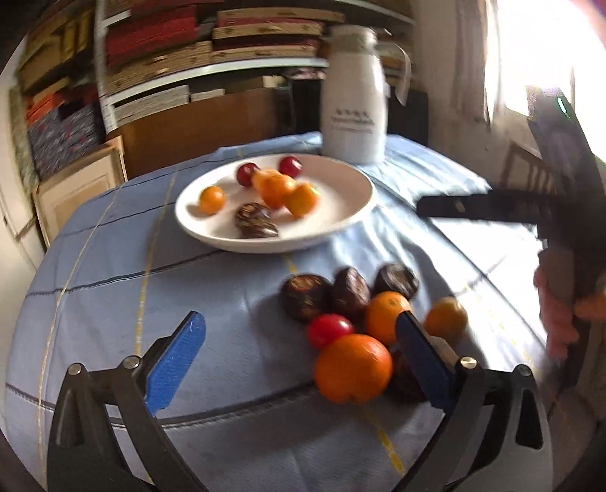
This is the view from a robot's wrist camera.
Measure the straight-line distance from the surface at 143,326 to the surface at 338,109. Use cm.
Answer: From the surface at 143,326 to the surface at 338,109 it is 44.7 cm.
Measure the straight-line distance from the surface at 287,189 to the surface at 160,129. Use cm.
Answer: The surface at 287,189 and the surface at 160,129 sit about 97.9 cm from each other.
What's the range from the camera to the surface at 331,367, in cm?
Answer: The distance between the lens and the surface at 331,367 is 11.5 cm.
Is the surface at 143,326 more remote from the camera than the surface at 396,239?
Answer: no
Which is closest to the camera between the surface at 478,263 and the surface at 338,109?
Answer: Looking at the surface at 478,263 and the surface at 338,109, what sits nearer the lens is the surface at 478,263.
Report the depth value at the surface at 287,189. Use cm.
Answer: The depth of the surface at 287,189 is 27.2 cm.
Does the gap between the lens and the surface at 160,129 exceed 59 cm?
Answer: yes
